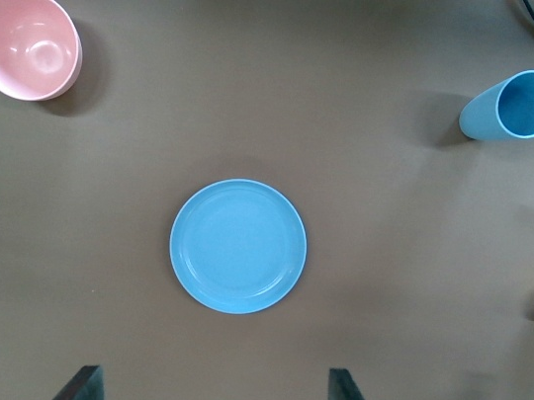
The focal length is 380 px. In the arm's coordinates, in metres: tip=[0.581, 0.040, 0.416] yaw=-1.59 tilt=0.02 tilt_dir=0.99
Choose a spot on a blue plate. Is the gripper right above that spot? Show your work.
Blue plate: at (238, 236)
Spot straight below the gripper: (238, 248)
Offset right in the picture ≈ 0.000 m
Offset up in the picture ≈ 0.019 m
Picture right, in the arm's axes = (cos(yaw), sin(yaw)) = (cos(-1.59), sin(-1.59)) = (-0.019, -1.000)
Picture up, in the arm's axes = (-sin(yaw), cos(yaw)) = (1.000, -0.019)
Move = offset right * picture right + offset up * picture up = 0.000 * (-0.019, -1.000) + 0.019 * (1.000, -0.019) = (0.019, 0.000) m
Target = tip + move = (0.581, 0.040) + (0.019, 0.000) = (0.600, 0.040) m
Length of the move = sqrt(0.019^2 + 0.000^2) = 0.019 m
Lined up (within 0.02 m)? 0.019 < 0.02, so yes
